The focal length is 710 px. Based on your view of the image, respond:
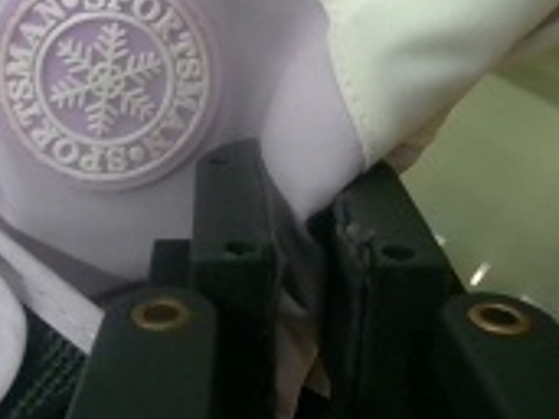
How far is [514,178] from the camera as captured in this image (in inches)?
10.70

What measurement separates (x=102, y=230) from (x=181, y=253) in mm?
15

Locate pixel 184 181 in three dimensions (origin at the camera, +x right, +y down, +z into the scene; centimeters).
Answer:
(-1.3, -0.4, 9.5)

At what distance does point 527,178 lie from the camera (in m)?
0.271

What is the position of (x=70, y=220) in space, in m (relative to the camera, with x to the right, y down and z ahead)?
(-0.028, 0.002, 0.094)

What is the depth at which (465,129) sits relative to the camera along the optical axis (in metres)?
0.287

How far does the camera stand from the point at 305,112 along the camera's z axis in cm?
9.2

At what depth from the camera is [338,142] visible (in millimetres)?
92

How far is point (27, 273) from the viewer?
0.090 meters

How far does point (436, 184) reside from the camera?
0.912 feet

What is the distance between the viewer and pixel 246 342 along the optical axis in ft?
0.249

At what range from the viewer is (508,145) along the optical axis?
0.917 feet

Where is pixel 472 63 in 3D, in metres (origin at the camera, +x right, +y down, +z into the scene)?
(0.023, -0.018, 0.087)
